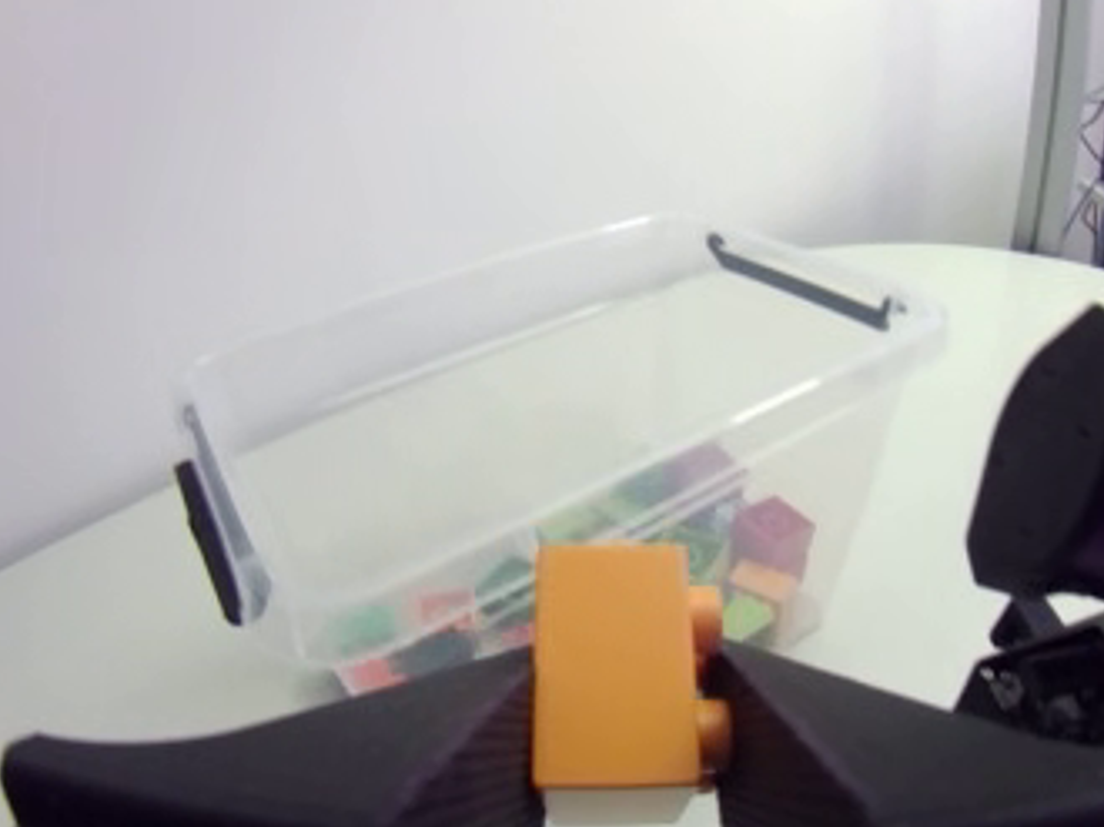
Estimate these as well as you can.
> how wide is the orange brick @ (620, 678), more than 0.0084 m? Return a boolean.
True
